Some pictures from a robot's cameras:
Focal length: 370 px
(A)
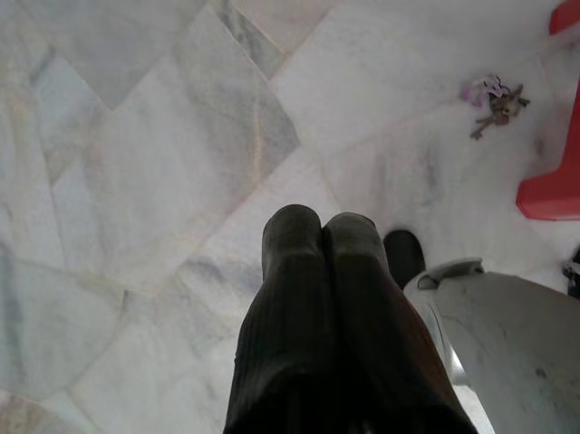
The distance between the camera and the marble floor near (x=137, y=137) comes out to 0.74 m.
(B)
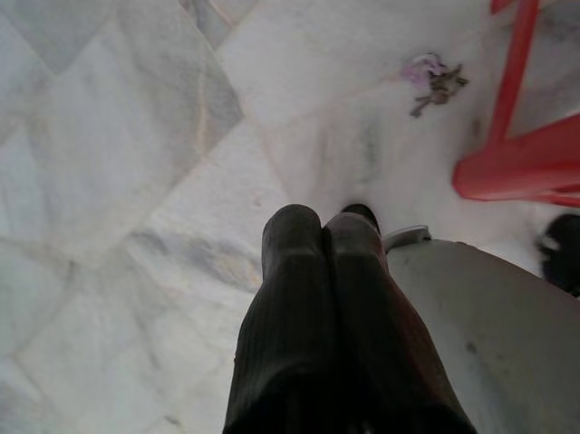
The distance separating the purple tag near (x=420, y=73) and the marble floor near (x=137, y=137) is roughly 0.52 m.
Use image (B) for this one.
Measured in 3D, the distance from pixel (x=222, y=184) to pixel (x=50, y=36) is 0.45 m.
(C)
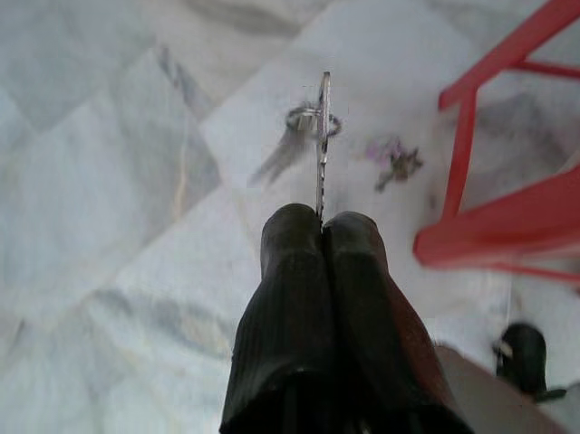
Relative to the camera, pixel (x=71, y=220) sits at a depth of 0.72 m.
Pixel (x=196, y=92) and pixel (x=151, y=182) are 0.20 m apart.
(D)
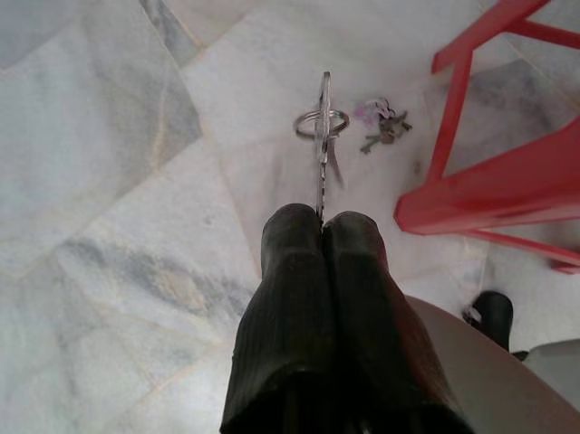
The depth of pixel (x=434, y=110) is 0.65 m.
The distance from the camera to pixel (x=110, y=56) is 0.68 m.
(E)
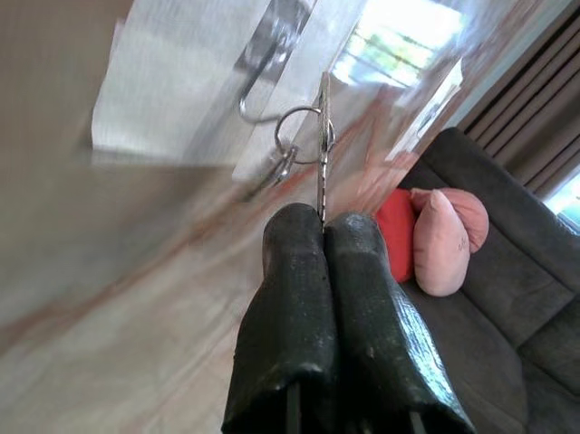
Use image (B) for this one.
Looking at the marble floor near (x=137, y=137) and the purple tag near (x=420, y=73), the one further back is the marble floor.
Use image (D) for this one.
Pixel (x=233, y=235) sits 0.66 m from the camera.
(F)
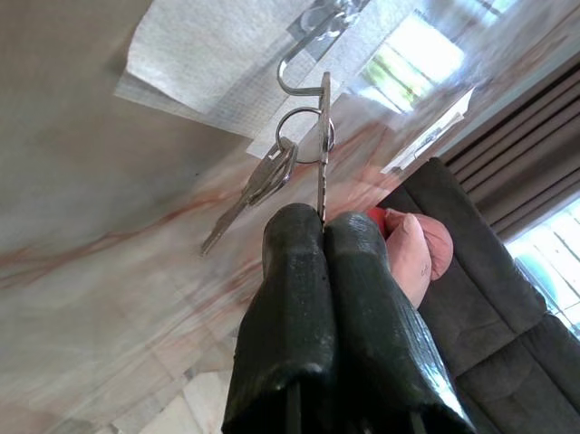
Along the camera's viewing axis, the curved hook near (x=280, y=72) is 0.11 m out.
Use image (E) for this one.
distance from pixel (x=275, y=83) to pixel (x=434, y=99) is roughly 0.28 m
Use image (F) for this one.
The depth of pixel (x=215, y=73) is 0.09 m.
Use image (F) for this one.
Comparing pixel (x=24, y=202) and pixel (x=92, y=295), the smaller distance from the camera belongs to pixel (x=24, y=202).
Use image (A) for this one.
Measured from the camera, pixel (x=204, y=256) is 0.72 m away.
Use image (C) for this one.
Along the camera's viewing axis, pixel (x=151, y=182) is 0.71 m out.
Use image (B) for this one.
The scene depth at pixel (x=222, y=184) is 0.68 m.
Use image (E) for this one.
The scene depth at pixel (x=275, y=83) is 0.12 m.
